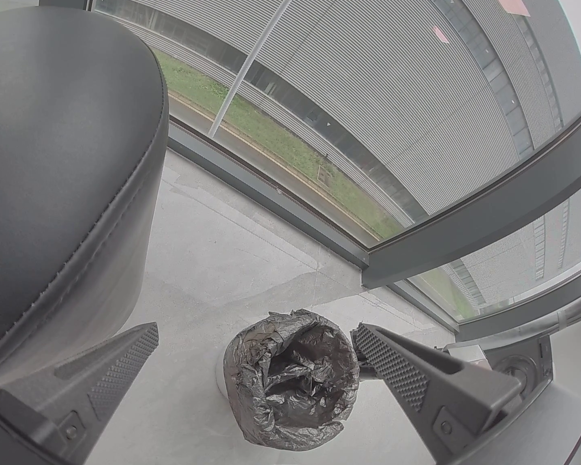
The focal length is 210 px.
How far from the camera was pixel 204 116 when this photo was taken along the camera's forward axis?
547 millimetres

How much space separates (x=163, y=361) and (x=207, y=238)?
1.040 ft

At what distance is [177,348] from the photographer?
15.03 inches

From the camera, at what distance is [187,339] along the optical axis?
0.40 metres

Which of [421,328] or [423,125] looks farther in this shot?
[421,328]

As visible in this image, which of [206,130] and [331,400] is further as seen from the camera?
[206,130]

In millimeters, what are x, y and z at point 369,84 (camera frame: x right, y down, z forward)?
(217, -373, 459)

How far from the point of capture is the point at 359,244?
89.7cm

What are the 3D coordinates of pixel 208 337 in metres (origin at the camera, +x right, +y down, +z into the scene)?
(-0.184, 0.247, 0.434)

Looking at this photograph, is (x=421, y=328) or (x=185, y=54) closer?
(x=185, y=54)

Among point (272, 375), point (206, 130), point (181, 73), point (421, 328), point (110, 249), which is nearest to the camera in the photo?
point (110, 249)

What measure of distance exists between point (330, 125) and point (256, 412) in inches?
25.88

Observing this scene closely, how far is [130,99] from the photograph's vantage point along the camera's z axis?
0.248 ft

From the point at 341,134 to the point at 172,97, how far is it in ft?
1.73

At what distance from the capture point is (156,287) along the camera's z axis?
403 mm

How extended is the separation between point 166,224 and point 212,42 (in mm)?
485

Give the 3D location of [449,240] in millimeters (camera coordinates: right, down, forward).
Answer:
(546, 32, 643)

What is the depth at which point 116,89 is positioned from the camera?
0.226 ft

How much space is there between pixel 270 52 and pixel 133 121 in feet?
1.73

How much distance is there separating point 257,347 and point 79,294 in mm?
273

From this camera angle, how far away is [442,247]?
65.4cm

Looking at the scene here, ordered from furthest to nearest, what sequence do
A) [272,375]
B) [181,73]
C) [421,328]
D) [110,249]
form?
[421,328] → [181,73] → [272,375] → [110,249]

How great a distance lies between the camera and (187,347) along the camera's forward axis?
0.40 meters
